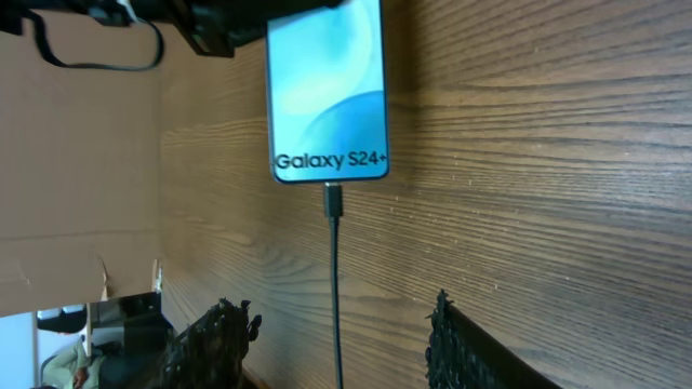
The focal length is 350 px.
Give the horizontal offset in the image from the fingertips to the phone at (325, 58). Give it in centimeters.
=> I'd say 1.2 cm to the left.
Please report the up or down distance, in the wrist camera image, between the gripper's pointing line and the phone. Give it in centimeters.
=> Looks like 5.6 cm up.
Along the approach direction, how far is the phone past the fingertips? Give it in centimeters.
=> 16.3 cm ahead.
